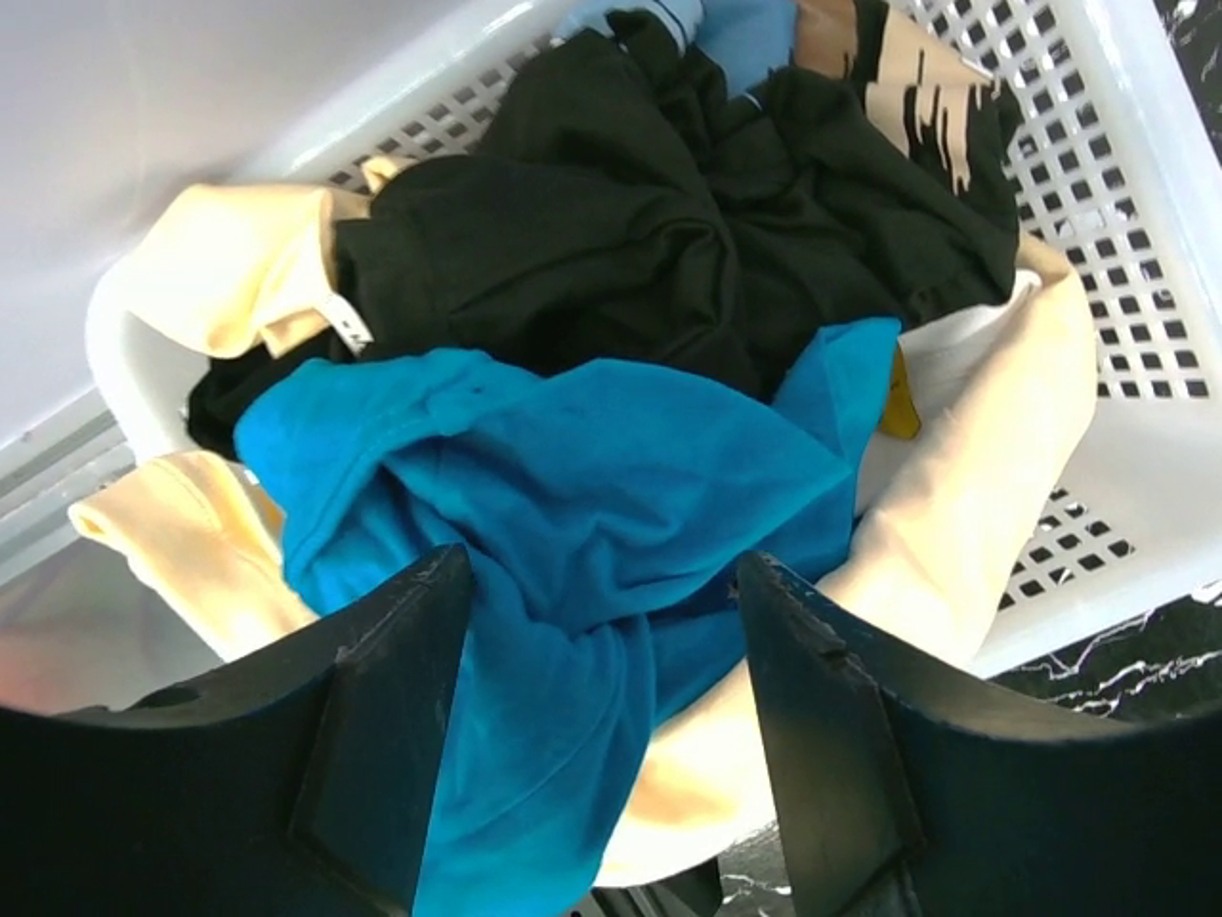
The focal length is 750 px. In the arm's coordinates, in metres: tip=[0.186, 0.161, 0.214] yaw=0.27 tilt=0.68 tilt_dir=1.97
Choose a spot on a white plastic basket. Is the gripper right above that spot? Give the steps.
White plastic basket: pixel (1117, 180)
Going straight down, the gripper lands at: (613, 537)
Offset right in the image ~ 0.145 m
Offset up in the image ~ 0.093 m
Image right, in the arm's axes = (cos(yaw), sin(yaw)) = (cos(0.27), sin(0.27)) = (0.964, 0.267)
Image up, in the arm's axes = (-sin(yaw), cos(yaw)) = (-0.267, 0.964)
Move = offset right * image right + offset up * image up = 0.145 * (0.964, 0.267) + 0.093 * (-0.267, 0.964) = (0.115, 0.128) m
New position = tip + move = (0.186, 0.161) + (0.115, 0.128) = (0.301, 0.289) m
Length of the move = sqrt(0.115**2 + 0.128**2) = 0.172 m
Lined up (within 0.02 m)? 0.172 >= 0.02, so no
